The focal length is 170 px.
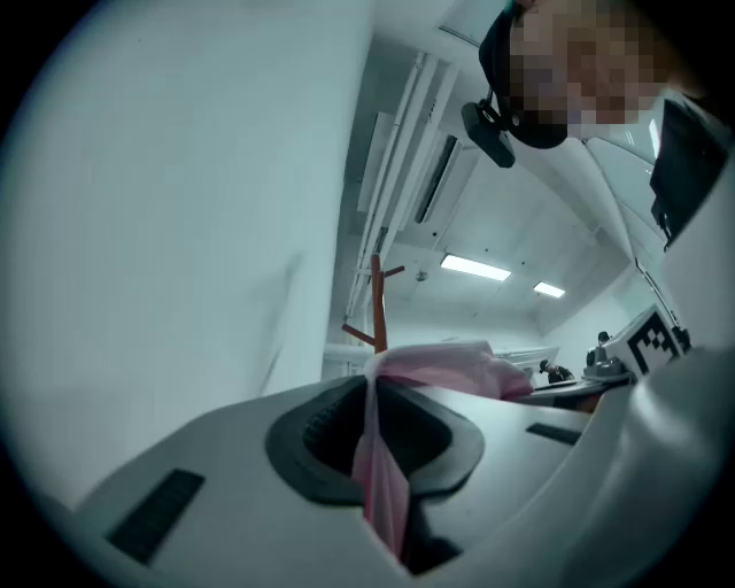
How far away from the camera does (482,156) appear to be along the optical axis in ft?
3.75

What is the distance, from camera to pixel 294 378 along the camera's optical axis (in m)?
0.46

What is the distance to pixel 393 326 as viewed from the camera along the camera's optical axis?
222.6cm

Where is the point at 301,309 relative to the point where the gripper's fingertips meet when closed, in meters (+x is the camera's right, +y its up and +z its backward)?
(-0.192, 0.009, -0.354)

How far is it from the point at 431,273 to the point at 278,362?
2183 mm

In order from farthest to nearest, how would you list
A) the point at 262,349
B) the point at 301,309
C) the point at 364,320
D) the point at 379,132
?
the point at 364,320 > the point at 379,132 > the point at 301,309 > the point at 262,349

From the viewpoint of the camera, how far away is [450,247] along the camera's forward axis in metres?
1.93

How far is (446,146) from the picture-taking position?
103.9 cm

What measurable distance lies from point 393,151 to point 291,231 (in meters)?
1.15

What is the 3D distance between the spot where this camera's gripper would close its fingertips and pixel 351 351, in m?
1.67

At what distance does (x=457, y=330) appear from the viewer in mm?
2387

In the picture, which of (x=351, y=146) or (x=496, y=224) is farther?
(x=496, y=224)

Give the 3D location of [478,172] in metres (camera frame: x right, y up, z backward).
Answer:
(1.033, 1.130, -1.264)

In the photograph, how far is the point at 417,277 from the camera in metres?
2.17

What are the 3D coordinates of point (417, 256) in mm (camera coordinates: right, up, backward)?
(591, 439, -1989)

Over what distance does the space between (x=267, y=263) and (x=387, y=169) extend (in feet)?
4.01

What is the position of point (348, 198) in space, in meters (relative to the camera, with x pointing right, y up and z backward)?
(-0.169, 0.852, -1.426)

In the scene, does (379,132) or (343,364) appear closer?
(379,132)

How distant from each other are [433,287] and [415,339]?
0.77 meters

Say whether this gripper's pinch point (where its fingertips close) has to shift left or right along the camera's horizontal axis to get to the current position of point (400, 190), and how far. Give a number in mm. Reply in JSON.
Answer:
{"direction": "right", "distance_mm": 241}

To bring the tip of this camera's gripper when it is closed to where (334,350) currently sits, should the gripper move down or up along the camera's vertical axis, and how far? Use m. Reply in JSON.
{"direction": "down", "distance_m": 0.519}

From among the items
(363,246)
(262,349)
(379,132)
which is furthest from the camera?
(363,246)

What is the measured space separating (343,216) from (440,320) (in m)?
1.93

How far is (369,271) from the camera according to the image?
161.1 centimetres

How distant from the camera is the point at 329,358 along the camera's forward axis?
1734mm

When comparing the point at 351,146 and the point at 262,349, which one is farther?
the point at 351,146

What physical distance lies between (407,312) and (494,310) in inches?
73.38
